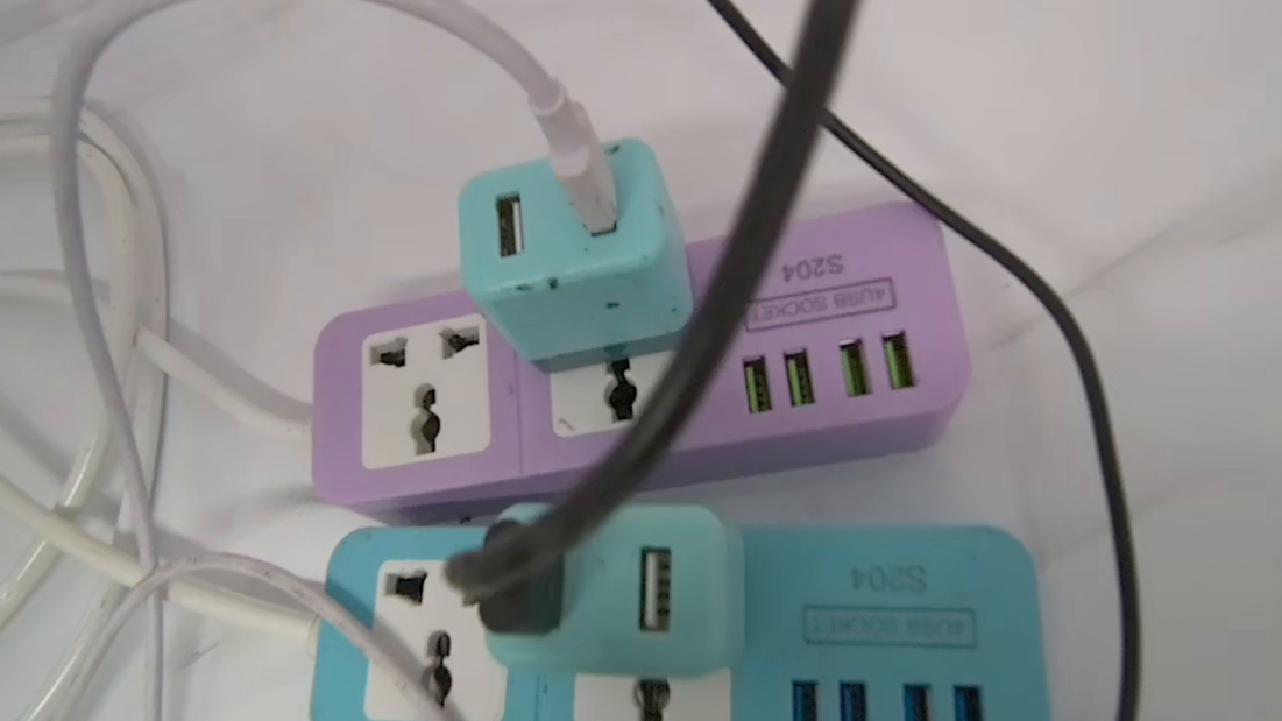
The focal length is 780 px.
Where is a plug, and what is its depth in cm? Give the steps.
Location: (580, 292)
Endpoints: (465, 286), (682, 234)
Size in the image = sqrt((682 - 465)^2 + (286 - 234)^2) = 223 px
Physical size: about 4.2 cm
Depth = focal length * physical size / size in the image = 780 * 4.2 / 223 = 14.7 cm
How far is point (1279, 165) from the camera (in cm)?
19.3
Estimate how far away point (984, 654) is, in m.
0.153
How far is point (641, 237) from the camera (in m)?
0.141
